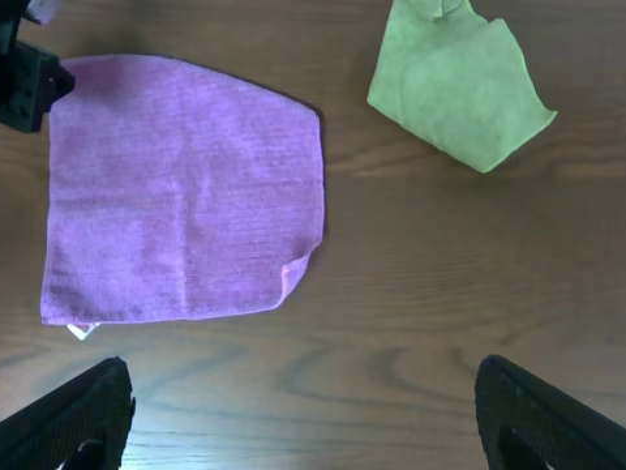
Operator: depth of the spot at pixel 545,118
Answer in a sentence.
Robot: The distance between the lens and the spot at pixel 545,118 is 46.8 centimeters.
Operator: Guess how far the spot at pixel 475,438 is from the lens. Answer in a sentence.
Robot: In this image, the depth of the spot at pixel 475,438 is roughly 41.2 centimeters.
Operator: Estimate the camera's range to the spot at pixel 14,242. Answer in a sentence.
Robot: From the look of it, the spot at pixel 14,242 is 42.7 centimeters from the camera.
Operator: Taking depth into account, what's the distance between the spot at pixel 54,375 and the spot at pixel 545,118? Answer in a sentence.
Robot: The direct distance between the spot at pixel 54,375 and the spot at pixel 545,118 works out to 57.8 centimeters.
Operator: Can you tell how far the spot at pixel 308,148 is from the camera? Answer in a sentence.
Robot: The camera is separated from the spot at pixel 308,148 by 45.7 centimeters.
